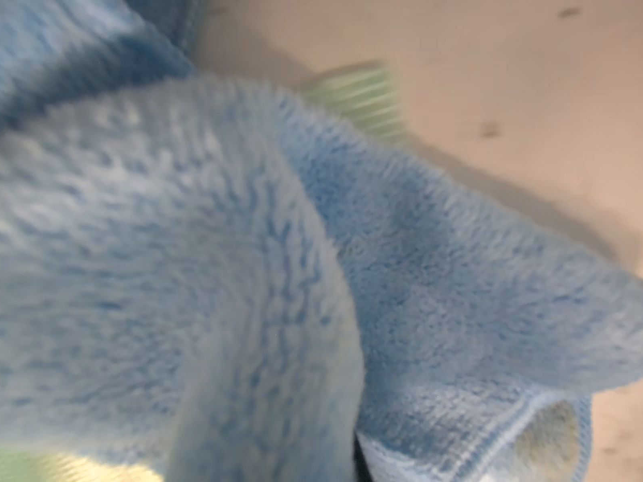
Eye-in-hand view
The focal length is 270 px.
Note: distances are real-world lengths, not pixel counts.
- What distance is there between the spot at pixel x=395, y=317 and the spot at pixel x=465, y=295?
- 2.3 centimetres
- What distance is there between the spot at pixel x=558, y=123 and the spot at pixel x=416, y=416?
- 9.2 centimetres
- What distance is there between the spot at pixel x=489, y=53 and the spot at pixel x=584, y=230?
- 5.7 centimetres
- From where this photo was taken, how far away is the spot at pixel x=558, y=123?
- 7.8 centimetres
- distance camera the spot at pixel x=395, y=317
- 9.0 centimetres
